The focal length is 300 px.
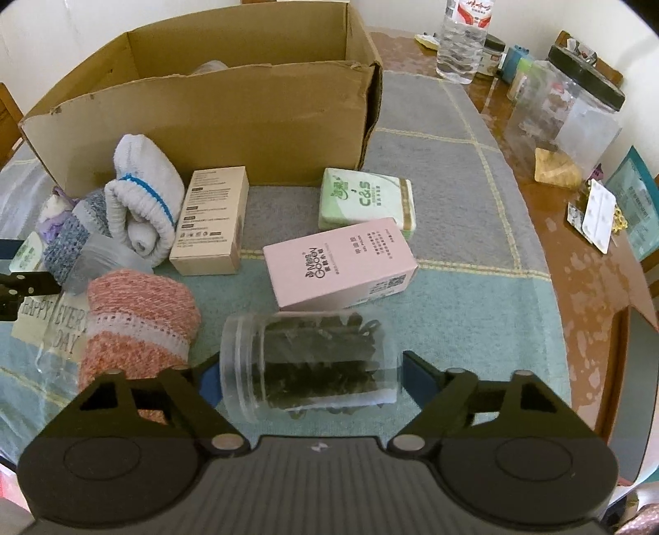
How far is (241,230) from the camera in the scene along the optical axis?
0.645 ft

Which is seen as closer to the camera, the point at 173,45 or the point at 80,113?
the point at 80,113

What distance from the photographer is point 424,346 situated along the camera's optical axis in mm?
170

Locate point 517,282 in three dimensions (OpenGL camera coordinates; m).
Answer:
(0.145, -0.001, -0.191)

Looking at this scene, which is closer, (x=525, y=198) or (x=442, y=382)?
(x=442, y=382)

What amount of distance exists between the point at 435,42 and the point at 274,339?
2.053 ft

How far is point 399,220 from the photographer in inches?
7.40

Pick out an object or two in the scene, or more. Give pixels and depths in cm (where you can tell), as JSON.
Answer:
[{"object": "pink sock roll", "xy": [139, 317], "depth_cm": 12.4}, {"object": "water bottle", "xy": [463, 37]}, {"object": "pink carton", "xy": [341, 263], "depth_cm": 16.2}, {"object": "beige carton", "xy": [212, 219], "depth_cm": 18.1}, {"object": "large clear canister", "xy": [577, 98]}]

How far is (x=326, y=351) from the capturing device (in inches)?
4.38

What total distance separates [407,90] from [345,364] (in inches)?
13.70

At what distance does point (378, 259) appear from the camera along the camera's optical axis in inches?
6.40

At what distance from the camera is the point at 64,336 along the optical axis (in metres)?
0.164

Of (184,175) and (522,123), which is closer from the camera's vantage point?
(184,175)

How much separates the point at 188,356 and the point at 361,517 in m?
0.137

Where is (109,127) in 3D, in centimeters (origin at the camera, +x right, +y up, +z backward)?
(-14.6, 10.6, -15.6)

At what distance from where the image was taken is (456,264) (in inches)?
7.74

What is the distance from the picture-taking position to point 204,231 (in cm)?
17.8

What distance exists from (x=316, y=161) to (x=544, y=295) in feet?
0.643
